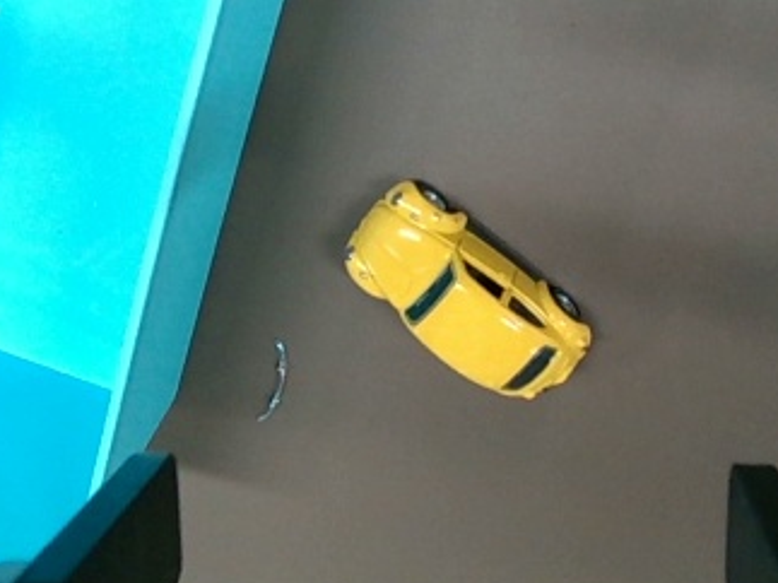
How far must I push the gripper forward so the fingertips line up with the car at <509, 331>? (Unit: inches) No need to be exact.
8
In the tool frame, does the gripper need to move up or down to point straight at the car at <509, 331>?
down
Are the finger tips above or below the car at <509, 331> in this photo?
below
